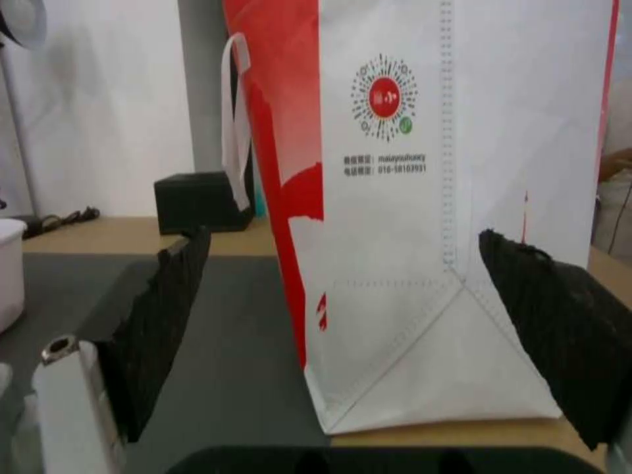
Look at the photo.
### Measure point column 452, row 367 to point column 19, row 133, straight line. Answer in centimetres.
122.8 cm

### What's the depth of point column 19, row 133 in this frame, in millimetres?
929 mm

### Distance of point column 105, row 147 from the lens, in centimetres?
90.1 cm

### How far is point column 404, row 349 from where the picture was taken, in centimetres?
24.0 cm

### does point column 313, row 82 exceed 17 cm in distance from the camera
Yes

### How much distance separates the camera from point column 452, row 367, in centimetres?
24.5 cm

